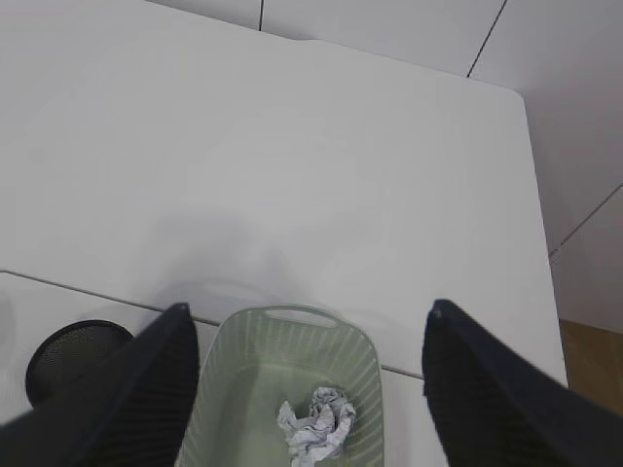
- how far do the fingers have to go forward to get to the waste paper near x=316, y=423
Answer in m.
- roughly 0.200 m
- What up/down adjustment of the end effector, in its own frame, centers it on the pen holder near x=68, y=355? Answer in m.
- down 0.198 m
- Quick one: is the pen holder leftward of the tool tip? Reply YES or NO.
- YES
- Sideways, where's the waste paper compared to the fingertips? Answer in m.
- right 0.010 m
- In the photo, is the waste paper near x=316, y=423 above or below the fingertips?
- below
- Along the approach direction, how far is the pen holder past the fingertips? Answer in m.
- roughly 0.220 m
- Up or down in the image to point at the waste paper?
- down
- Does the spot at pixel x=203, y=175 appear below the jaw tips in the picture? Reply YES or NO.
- NO
